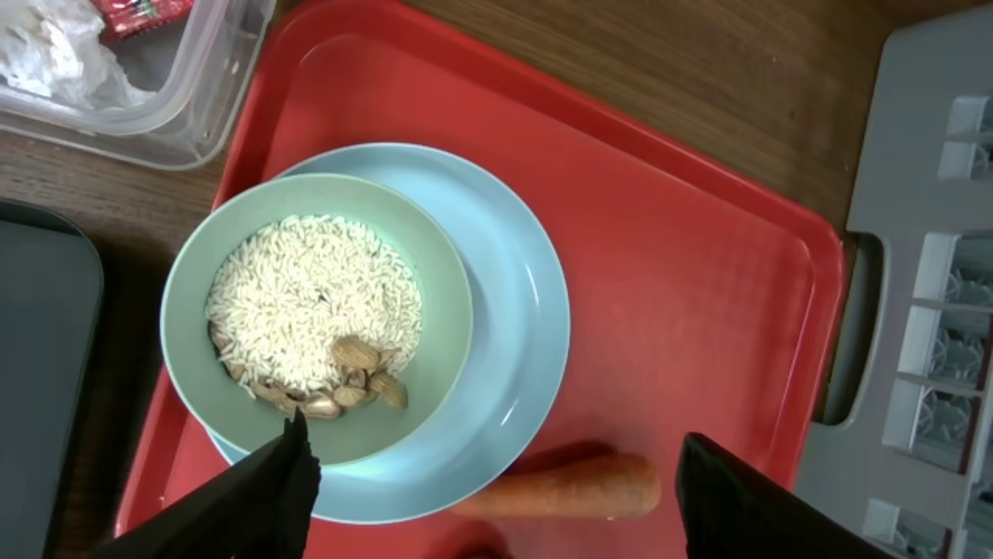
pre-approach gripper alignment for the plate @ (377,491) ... left: 2.4 inches, down: 5.4 inches
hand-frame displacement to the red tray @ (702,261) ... right: 5.4 inches, down: 2.5 inches, forward: 9.3 inches
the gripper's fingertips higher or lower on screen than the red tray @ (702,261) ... lower
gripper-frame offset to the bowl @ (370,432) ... left: 2.2 inches, down: 3.3 inches, forward: 3.8 inches
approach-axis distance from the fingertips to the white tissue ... 5.0 inches
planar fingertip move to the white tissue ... left: 6.3 inches, up: 2.5 inches
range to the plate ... 10.1 inches
